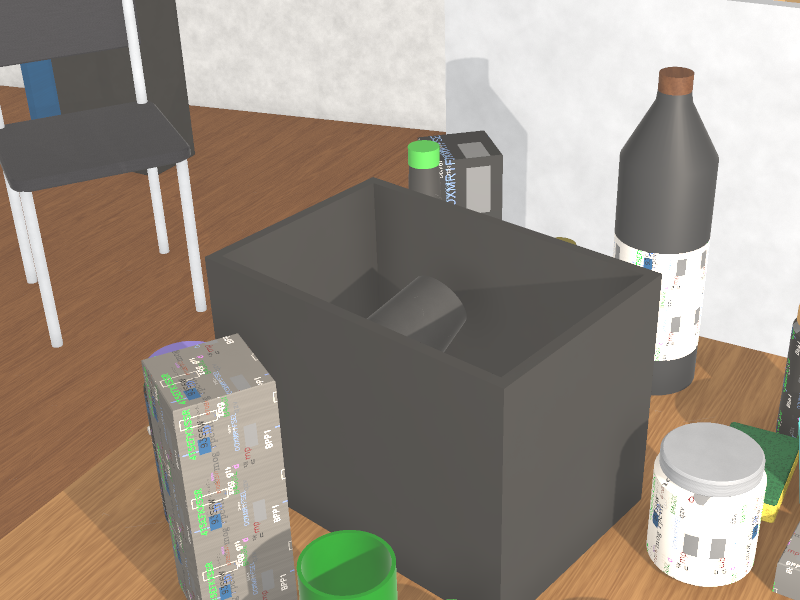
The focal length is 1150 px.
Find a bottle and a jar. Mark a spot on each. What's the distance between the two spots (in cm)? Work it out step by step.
Bottle: at (669, 219), depth ≈ 102.7 cm
Jar: at (706, 504), depth ≈ 84.9 cm
Gap in the image plane ≈ 22.3 cm
Depth gap = 102.7 - 84.9 = 17.8 cm
Total distance = sqrt(gap in the image plane^2 + depth gap^2) = sqrt(22.3^2 + 17.8^2) = 28.5 cm
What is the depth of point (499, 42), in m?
1.440
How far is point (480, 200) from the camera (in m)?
1.171
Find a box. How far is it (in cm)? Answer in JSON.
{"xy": [222, 471], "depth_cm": 79.5}
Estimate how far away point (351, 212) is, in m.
1.032
